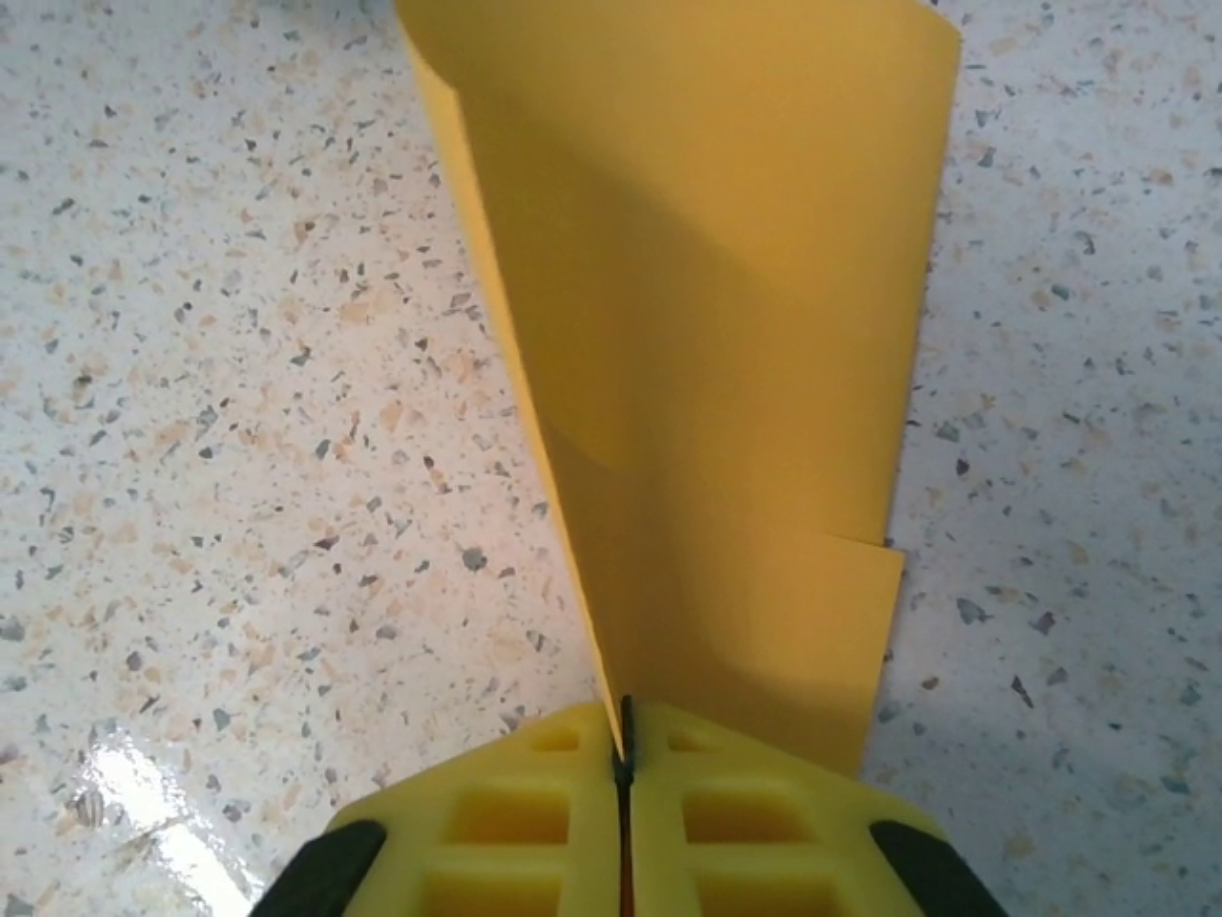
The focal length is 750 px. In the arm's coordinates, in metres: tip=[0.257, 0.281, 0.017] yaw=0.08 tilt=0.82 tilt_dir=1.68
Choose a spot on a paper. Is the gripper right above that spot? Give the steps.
Paper: at (726, 342)
Going straight down, the gripper lands at: (627, 744)
Error right in the image: about 0.017 m
Error up in the image: about 0.060 m
Image right, in the arm's axes = (cos(yaw), sin(yaw)) = (cos(0.08), sin(0.08)) = (0.997, 0.080)
Image up, in the arm's axes = (-sin(yaw), cos(yaw)) = (-0.080, 0.997)
Move = error right * image right + error up * image up = 0.017 * (0.997, 0.080) + 0.060 * (-0.080, 0.997) = (0.012, 0.061) m
Goal = tip + move = (0.257, 0.281) + (0.012, 0.061) = (0.269, 0.342) m
Distance to move = sqrt(0.012^2 + 0.061^2) = 0.062 m
Lined up (within 0.02 m)? 0.062 >= 0.02, so no
